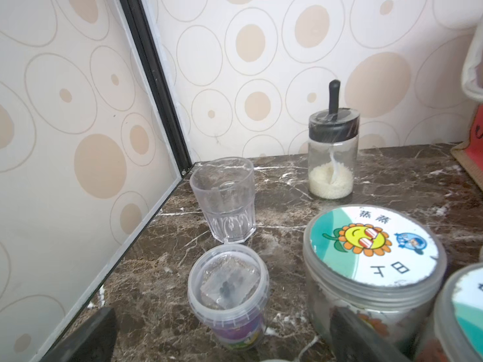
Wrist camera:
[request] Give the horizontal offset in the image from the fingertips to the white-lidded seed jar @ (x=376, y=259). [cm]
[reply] 9.7 to the right
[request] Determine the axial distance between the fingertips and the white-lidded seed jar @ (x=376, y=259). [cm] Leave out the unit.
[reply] 4.5
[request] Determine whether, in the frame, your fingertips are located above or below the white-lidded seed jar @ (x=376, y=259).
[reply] below
